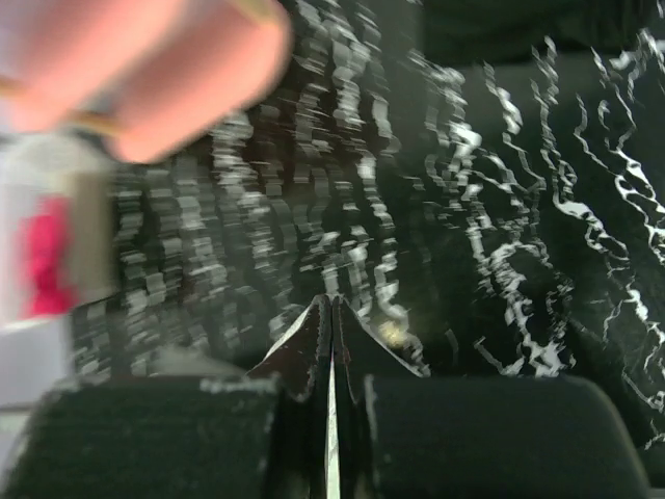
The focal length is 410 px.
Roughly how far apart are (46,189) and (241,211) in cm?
50.8

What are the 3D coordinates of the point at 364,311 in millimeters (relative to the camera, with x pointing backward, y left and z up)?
(-511, -34, -72)

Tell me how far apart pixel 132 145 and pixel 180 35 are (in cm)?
20.3

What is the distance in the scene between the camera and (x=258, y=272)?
0.596 meters

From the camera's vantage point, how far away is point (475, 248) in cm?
45.2

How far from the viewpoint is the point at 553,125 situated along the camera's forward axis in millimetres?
423

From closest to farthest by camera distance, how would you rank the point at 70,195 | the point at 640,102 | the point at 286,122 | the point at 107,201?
the point at 640,102 < the point at 286,122 < the point at 70,195 < the point at 107,201

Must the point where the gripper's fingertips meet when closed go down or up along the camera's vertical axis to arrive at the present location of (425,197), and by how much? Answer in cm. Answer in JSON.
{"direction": "up", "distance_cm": 8.7}

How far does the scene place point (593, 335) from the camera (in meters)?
0.393

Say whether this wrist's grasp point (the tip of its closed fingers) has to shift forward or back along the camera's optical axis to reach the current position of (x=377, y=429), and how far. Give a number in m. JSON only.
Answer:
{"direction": "back", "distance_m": 0.112}

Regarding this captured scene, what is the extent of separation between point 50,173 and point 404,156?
72.8 cm

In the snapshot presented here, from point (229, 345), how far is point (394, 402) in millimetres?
616

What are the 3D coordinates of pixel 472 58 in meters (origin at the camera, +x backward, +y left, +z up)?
(-0.461, -0.155, 0.223)

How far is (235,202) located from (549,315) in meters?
0.453

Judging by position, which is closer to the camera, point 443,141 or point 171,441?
point 171,441

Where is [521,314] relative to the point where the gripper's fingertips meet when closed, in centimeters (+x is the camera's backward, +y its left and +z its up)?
(-27.6, -19.5, -4.4)

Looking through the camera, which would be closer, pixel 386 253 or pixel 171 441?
pixel 171 441

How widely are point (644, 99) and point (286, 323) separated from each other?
1.561ft

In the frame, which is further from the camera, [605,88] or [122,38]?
[122,38]

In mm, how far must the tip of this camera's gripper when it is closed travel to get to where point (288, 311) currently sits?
426

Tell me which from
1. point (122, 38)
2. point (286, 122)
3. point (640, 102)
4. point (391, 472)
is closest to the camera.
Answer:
point (391, 472)

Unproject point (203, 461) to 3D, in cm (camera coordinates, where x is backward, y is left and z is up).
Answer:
(-3.0, 1.0, -1.5)

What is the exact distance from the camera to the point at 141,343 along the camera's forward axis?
70.9 centimetres

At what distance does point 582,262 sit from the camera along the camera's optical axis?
40.2cm

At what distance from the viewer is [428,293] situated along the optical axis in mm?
474

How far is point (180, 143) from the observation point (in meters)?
0.696

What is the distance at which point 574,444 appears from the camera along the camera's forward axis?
31 mm
